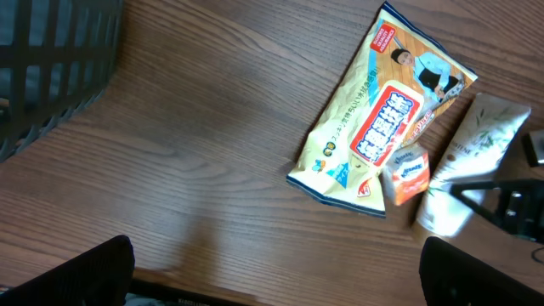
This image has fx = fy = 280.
Before I do anything, I need to know how wide the small packet seen at [406, 172] is. Give it in inches. Round it.
2

Estimate, in the real 3D scene, the distance from the small packet seen at [406, 172] to the foil snack pouch seen at [405, 81]. Give it in inches. Round it.
4

